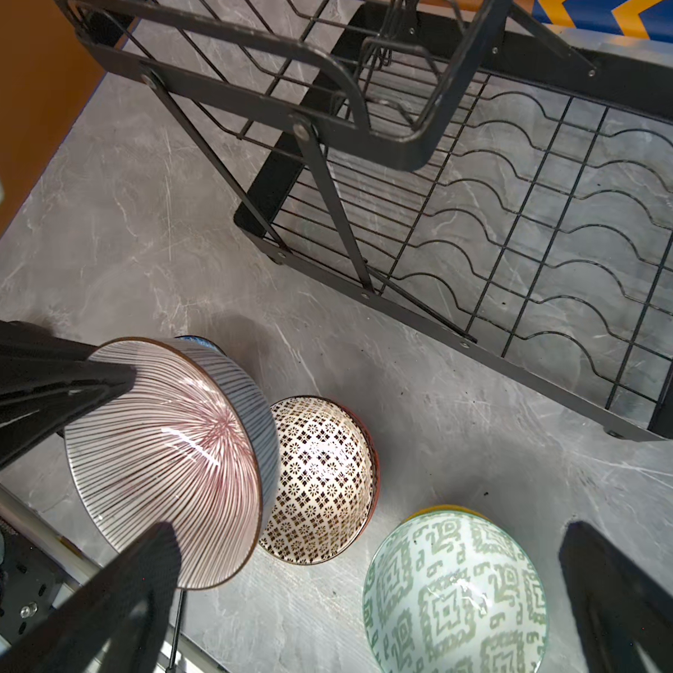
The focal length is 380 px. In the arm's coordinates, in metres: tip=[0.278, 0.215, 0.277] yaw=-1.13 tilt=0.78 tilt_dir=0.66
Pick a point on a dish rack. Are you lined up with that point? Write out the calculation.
Dish rack: at (521, 188)
Where the gripper would land if it went straight down: (432, 473)
Gap right in the image ≈ 0.104 m
Gap up in the image ≈ 0.262 m
Image right, in the arm's axes = (cos(yaw), sin(yaw)) = (cos(-1.13), sin(-1.13)) = (0.427, -0.904)
Image up, in the arm's axes = (-sin(yaw), cos(yaw)) = (0.904, 0.427)
Move = gap right × image right + gap up × image up = 0.104 × (0.427, -0.904) + 0.262 × (0.904, 0.427) = (0.281, 0.018) m
Target = tip + move = (0.278, 0.215) + (0.281, 0.018) = (0.559, 0.233) m
Length of the move = √(0.281² + 0.018²) = 0.282 m
Lined up (within 0.02 m)? 0.282 ≥ 0.02, so no
